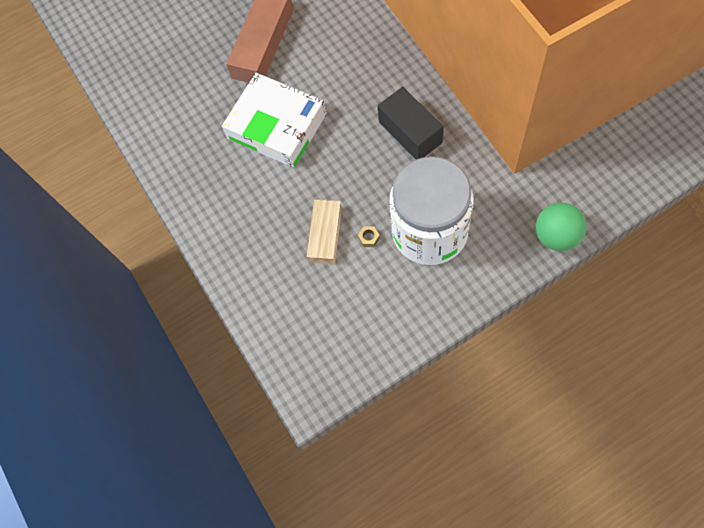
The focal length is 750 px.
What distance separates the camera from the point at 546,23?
33.54 inches

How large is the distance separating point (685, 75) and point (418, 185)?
1.152 ft

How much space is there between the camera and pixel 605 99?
747mm

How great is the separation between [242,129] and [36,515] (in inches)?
17.01

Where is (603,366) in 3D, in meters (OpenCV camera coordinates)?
(0.525, 0.214, 1.565)

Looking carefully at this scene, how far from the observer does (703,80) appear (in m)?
0.814

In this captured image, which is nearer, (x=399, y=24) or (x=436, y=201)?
(x=436, y=201)

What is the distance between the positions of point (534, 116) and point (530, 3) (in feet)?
0.785

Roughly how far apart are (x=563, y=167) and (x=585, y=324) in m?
0.884

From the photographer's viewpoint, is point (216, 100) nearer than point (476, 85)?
No

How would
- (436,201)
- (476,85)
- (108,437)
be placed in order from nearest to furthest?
(436,201)
(476,85)
(108,437)

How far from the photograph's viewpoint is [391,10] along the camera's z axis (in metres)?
0.879

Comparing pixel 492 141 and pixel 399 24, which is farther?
pixel 399 24

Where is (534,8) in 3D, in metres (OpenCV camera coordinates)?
(0.210, -0.294, 0.860)

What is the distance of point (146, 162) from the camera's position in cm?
83.5

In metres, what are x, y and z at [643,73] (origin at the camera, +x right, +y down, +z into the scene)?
(0.290, -0.189, 0.744)

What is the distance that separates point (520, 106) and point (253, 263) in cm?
31.0

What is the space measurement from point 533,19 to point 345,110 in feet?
0.936

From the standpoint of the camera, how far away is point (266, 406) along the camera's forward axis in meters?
1.595

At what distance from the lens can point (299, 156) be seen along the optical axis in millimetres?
816

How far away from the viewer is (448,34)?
2.496 feet

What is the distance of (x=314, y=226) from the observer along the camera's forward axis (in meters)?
0.773

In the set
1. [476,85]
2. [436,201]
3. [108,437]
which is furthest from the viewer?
[108,437]
